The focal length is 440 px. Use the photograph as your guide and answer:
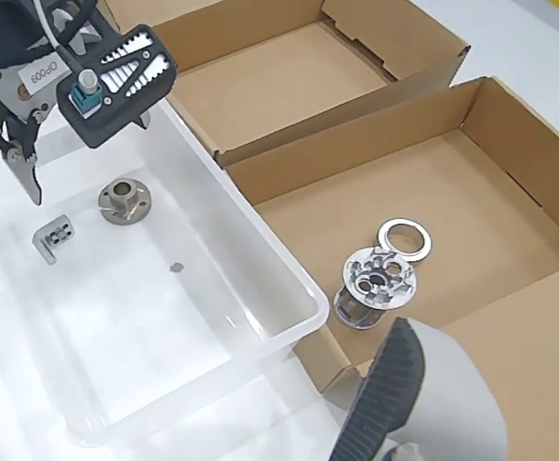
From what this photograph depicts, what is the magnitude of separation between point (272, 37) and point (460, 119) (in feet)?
0.909

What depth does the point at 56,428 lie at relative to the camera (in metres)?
0.310

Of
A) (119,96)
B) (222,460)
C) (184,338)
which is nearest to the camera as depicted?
(119,96)

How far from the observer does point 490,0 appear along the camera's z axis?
6.565 ft

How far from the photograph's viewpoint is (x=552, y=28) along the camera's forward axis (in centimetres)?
192.1

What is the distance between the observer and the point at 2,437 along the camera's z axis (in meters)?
0.298

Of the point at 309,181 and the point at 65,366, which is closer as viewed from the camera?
the point at 65,366

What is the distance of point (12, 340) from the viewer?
0.347m

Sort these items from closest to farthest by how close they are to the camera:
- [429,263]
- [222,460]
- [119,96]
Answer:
1. [119,96]
2. [222,460]
3. [429,263]

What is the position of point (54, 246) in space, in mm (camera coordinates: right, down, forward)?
(-223, 17, 408)

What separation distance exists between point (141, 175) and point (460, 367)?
0.434 meters

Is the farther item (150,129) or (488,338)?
(150,129)

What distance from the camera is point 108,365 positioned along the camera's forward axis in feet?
1.137

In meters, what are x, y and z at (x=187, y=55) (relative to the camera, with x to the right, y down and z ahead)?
(-0.121, -0.223, 0.594)

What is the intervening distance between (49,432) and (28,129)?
9.53 inches

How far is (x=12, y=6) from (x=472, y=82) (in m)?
0.457

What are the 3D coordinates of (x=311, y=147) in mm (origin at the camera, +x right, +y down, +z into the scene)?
(29, -78, 472)

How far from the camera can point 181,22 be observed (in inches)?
22.14

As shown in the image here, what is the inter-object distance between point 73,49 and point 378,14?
18.56 inches

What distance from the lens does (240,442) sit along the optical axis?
32.9cm

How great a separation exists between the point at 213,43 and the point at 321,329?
1.455 feet

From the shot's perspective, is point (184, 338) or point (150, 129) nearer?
point (184, 338)

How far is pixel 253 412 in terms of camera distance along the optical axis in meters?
0.344
